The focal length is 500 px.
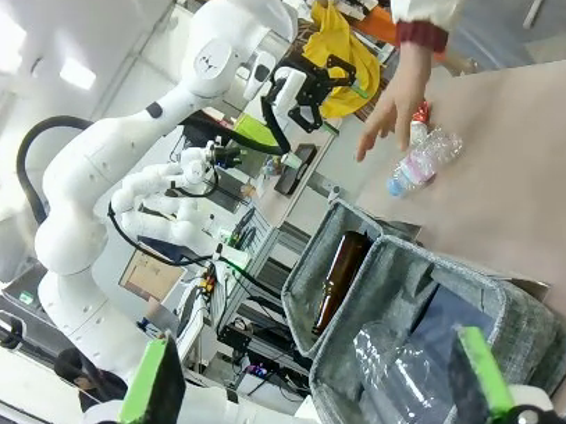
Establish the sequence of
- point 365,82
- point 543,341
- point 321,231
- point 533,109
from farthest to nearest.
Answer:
point 365,82 > point 321,231 > point 533,109 > point 543,341

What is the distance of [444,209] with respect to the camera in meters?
0.738

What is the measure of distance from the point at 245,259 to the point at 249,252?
0.142 ft

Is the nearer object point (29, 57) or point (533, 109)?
point (533, 109)

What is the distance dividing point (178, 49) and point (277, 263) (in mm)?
3561

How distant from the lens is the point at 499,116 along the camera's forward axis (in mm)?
711

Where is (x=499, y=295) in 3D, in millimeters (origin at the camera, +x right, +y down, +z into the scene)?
(173, 67, 376)

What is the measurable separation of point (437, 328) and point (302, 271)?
16.17 inches

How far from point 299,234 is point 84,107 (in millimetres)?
3029

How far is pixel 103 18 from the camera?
12.655 feet

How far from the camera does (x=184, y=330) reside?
103.74 inches

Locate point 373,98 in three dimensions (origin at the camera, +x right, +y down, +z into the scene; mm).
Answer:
(435, -552, 2379)

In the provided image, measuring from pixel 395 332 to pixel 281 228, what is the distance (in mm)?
1821

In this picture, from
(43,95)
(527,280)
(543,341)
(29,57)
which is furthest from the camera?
(43,95)

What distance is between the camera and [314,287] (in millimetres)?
966

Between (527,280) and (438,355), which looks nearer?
(527,280)

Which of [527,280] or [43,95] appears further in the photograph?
[43,95]

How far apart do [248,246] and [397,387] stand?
1.850 m

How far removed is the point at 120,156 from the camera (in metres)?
0.769

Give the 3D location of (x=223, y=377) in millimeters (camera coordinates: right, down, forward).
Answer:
(-311, 850, 2499)

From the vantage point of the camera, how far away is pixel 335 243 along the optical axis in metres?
0.954

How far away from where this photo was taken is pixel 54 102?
3.887m

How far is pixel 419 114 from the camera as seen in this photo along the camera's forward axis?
0.937 metres
